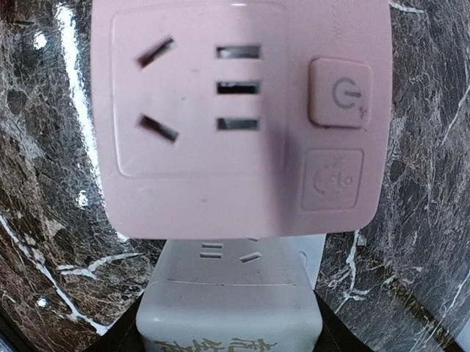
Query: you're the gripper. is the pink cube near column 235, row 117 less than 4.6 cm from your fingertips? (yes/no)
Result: no
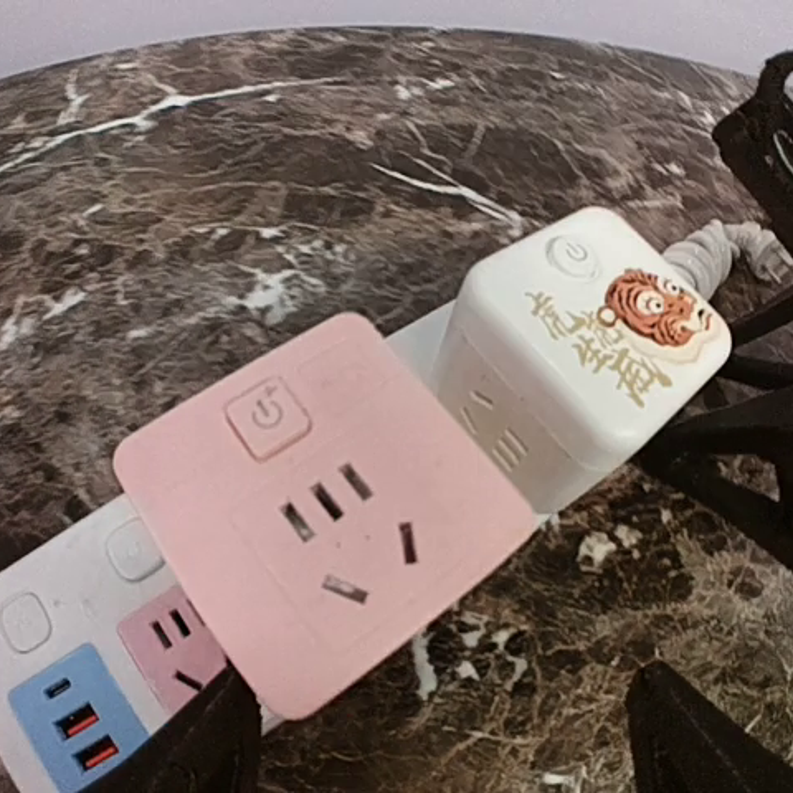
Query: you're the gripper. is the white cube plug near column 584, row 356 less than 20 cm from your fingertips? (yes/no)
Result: yes
